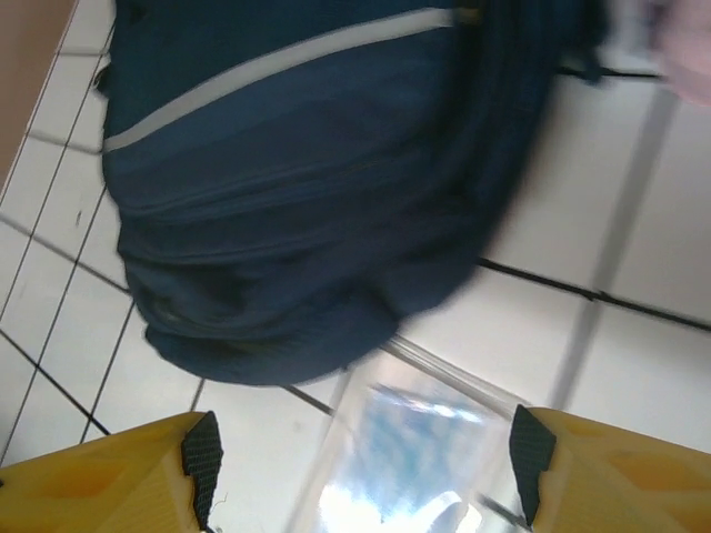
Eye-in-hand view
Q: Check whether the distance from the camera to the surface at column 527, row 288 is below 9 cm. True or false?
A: False
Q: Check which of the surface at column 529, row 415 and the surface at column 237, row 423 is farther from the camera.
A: The surface at column 237, row 423
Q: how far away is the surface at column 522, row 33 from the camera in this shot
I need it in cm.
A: 18.6 cm
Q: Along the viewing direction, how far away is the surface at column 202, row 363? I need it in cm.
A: 23.0 cm
